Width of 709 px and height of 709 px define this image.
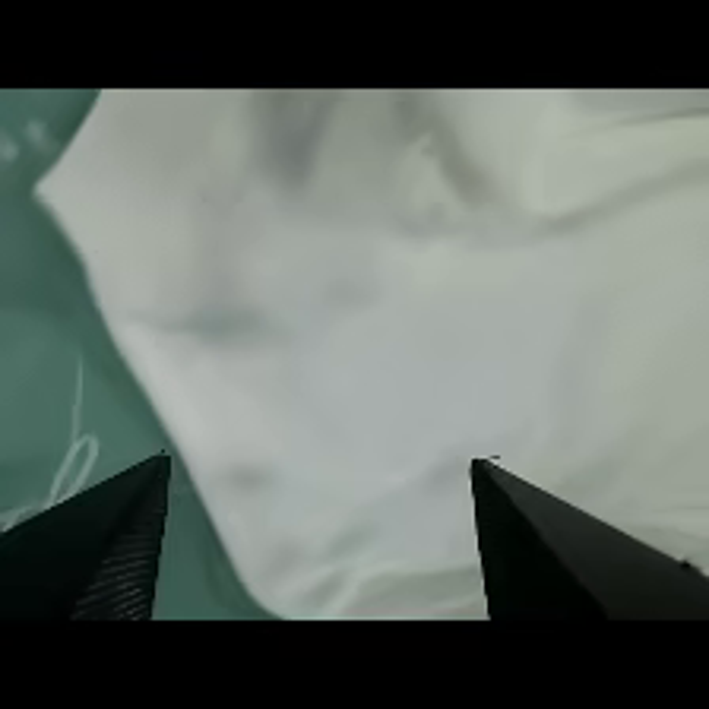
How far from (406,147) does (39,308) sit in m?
0.095

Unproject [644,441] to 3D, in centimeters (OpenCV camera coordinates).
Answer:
(11.9, 2.8, 28.8)

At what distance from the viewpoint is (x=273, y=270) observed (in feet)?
0.629

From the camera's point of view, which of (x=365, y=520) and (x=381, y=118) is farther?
(x=365, y=520)

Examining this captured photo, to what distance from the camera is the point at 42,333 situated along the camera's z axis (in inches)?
7.29

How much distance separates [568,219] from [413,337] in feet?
0.175

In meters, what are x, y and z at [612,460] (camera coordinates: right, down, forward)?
(0.108, 0.036, 0.290)

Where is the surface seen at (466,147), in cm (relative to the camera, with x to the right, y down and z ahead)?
(3.3, -5.3, 18.5)

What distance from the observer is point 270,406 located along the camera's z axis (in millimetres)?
222

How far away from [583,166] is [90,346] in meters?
0.135

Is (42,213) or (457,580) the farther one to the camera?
(457,580)

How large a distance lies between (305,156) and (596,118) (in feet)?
0.247

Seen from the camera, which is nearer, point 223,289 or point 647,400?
point 223,289

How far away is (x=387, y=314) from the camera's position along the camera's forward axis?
0.212 meters

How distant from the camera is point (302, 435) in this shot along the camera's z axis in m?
0.234

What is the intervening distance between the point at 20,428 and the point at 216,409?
52 millimetres

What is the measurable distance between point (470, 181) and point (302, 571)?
0.159 m

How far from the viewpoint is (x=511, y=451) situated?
268 millimetres

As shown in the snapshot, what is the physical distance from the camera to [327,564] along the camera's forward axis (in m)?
0.283

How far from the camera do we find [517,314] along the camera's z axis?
0.226 m

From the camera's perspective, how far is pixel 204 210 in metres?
0.176
